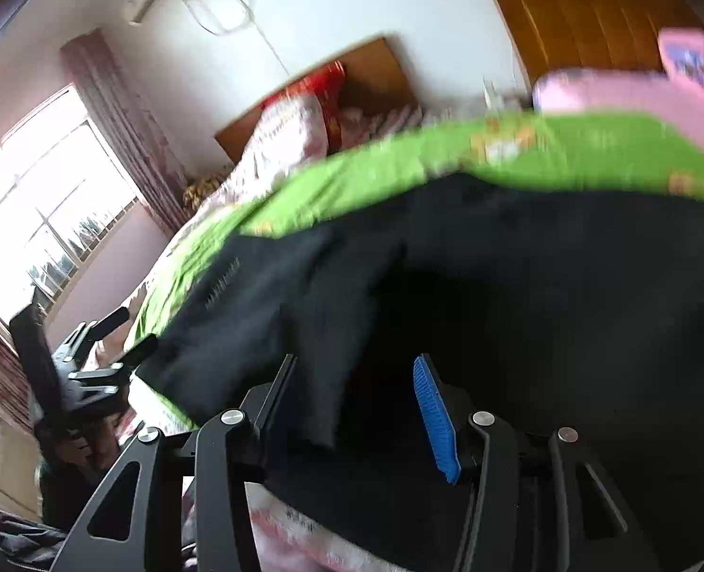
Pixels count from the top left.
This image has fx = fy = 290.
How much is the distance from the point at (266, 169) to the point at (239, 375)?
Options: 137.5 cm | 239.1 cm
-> 137.5 cm
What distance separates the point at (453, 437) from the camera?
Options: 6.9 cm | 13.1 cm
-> 6.9 cm
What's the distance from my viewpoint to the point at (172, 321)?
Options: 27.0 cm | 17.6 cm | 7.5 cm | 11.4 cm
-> 27.0 cm
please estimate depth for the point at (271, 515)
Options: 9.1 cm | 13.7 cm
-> 13.7 cm
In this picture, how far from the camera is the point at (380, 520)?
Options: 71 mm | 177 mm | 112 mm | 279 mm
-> 112 mm
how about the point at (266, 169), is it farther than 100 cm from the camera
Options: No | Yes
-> Yes
